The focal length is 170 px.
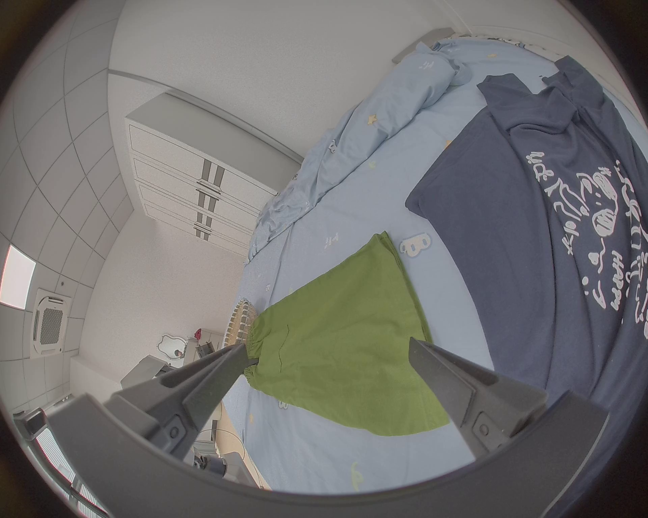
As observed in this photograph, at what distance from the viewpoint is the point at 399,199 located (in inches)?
11.82

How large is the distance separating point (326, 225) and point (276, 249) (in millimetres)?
388

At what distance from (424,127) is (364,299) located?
0.39 meters

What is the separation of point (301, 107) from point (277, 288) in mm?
1429

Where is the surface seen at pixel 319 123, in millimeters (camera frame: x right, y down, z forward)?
(-36, -1148, 1251)

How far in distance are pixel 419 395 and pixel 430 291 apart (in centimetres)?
12.2

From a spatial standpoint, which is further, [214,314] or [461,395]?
[214,314]

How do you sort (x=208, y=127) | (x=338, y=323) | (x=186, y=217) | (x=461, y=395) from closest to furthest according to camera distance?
(x=461, y=395) → (x=338, y=323) → (x=208, y=127) → (x=186, y=217)

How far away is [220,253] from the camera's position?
8.401 feet

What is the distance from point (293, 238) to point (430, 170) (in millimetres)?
526

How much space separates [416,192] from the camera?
25.2 centimetres

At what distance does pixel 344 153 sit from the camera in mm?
490

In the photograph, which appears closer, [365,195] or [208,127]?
[365,195]

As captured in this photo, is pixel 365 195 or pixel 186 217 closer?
pixel 365 195

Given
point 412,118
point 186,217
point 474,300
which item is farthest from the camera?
point 186,217

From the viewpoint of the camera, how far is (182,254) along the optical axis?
2.34 metres

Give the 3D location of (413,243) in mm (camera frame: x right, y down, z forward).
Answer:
(136, -24, 244)

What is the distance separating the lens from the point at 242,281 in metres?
1.30

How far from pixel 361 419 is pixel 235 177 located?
5.137 feet

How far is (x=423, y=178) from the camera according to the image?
25.0 centimetres

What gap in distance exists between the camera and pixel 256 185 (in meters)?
1.31

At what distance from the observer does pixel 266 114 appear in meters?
1.19

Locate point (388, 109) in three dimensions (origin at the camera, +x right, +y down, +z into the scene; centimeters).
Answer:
(17.2, -39.5, 35.6)
